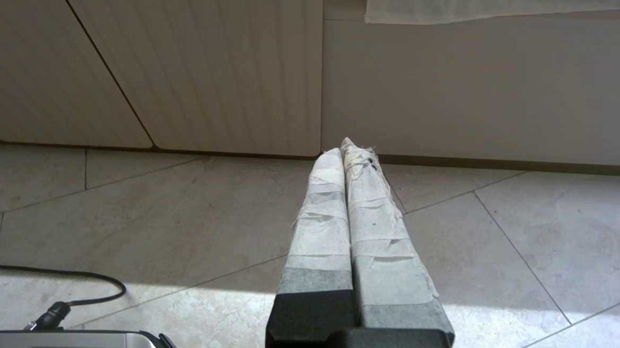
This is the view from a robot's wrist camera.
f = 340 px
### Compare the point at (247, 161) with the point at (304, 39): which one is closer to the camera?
the point at (304, 39)

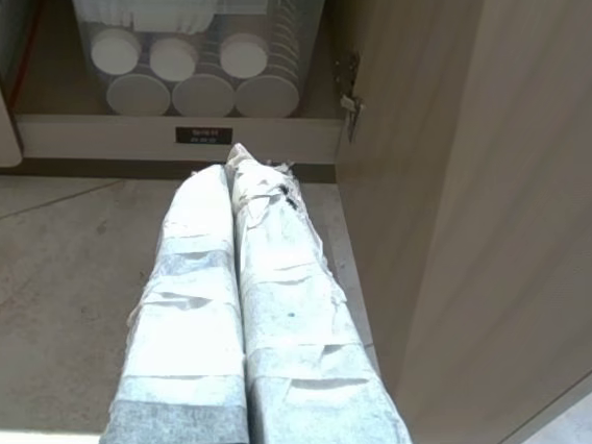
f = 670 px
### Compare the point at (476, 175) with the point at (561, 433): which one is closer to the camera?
the point at (476, 175)

